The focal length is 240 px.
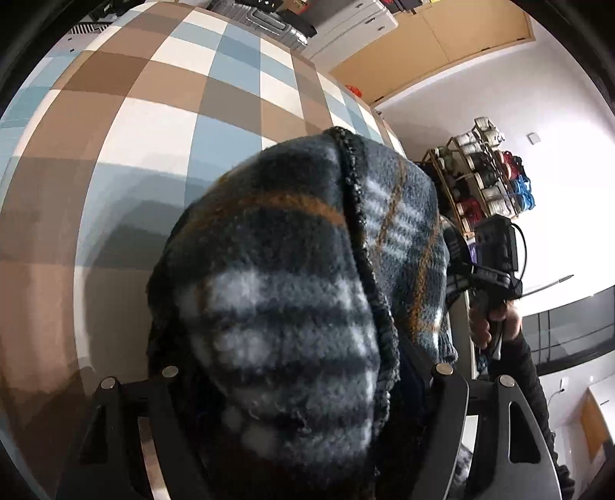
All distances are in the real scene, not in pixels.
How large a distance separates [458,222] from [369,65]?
4.403 ft

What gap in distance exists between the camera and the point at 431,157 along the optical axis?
1.257m

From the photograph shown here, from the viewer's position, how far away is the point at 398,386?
0.244 feet

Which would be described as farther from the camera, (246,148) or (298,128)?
(298,128)

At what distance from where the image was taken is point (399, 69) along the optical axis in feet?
4.286

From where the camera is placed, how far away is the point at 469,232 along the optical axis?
1129mm

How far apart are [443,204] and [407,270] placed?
1455 millimetres

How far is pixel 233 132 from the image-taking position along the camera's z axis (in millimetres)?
161

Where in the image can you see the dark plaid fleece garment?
(292,308)

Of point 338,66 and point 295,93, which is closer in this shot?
point 295,93

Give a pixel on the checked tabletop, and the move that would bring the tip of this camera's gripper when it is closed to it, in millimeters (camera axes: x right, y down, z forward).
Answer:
(161, 127), offset (-98, -126, -13)

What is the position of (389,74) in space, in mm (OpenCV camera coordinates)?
(664, -1521, 1381)

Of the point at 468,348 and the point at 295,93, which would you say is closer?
the point at 295,93

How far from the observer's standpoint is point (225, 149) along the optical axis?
152mm

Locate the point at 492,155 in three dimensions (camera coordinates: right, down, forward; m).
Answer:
(1.078, -0.625, 0.952)

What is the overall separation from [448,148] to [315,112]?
1.393 metres

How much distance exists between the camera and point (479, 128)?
999 millimetres

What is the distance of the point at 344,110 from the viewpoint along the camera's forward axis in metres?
0.341

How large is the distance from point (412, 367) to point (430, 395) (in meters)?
0.013
